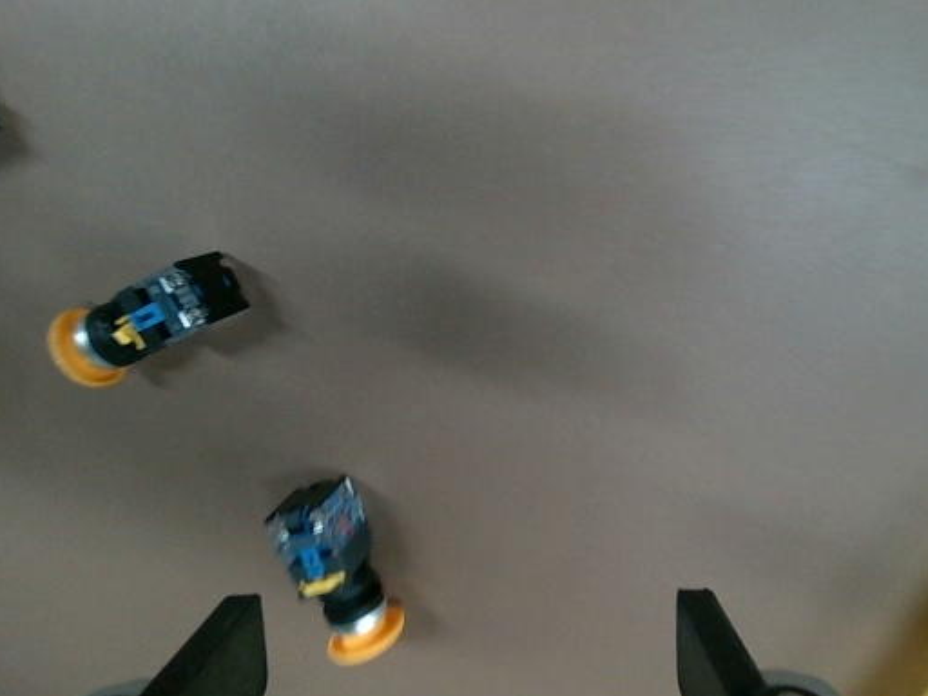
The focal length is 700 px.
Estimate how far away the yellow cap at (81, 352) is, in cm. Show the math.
Physical size ~ 3.6 cm
Edge pixels: (57, 318), (104, 385)
Size in the image = sqrt((104 - 57)**2 + (385 - 318)**2) = 82 px
Depth = focal length * physical size / size in the image = 700 * 3.6 / 82 = 30.7 cm
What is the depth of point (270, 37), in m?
0.291
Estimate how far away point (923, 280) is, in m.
0.272
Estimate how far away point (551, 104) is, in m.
0.279
